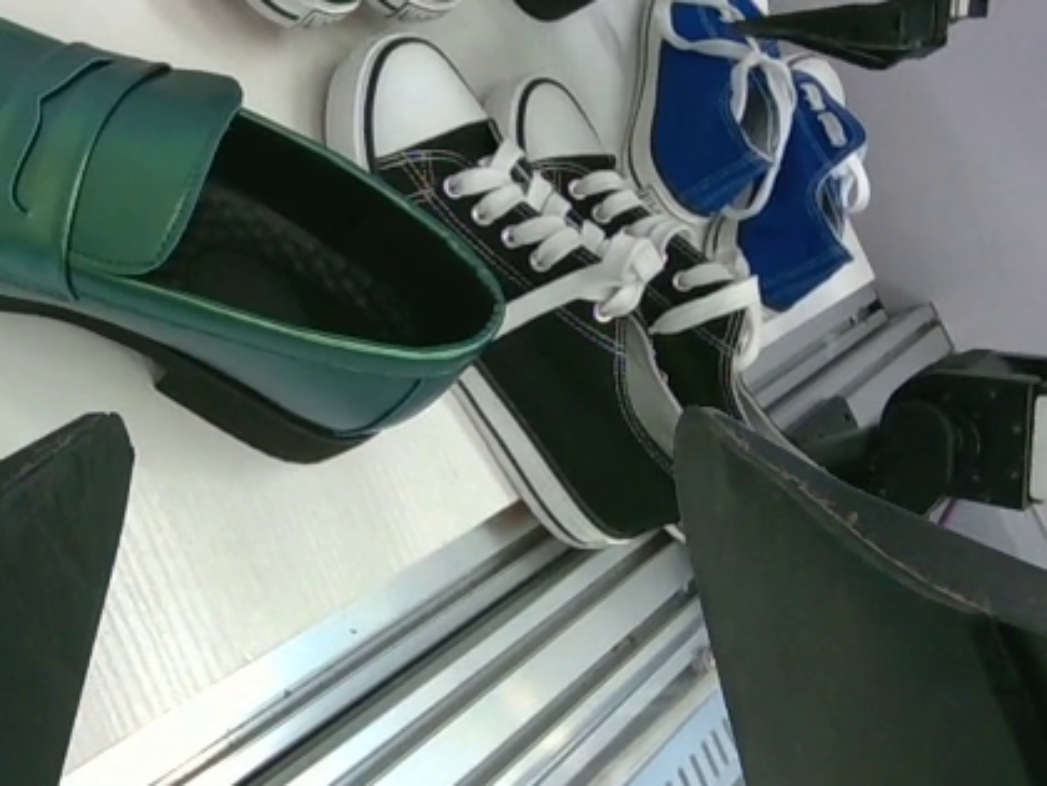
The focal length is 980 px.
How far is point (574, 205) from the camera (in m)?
0.470
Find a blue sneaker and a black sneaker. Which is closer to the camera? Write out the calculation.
Blue sneaker: at (714, 98), depth: about 55.5 cm
Black sneaker: at (574, 407), depth: about 41.4 cm
Comparison: 41.4 < 55.5
Closer: black sneaker
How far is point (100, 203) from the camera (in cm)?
27.1
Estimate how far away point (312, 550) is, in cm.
37.3
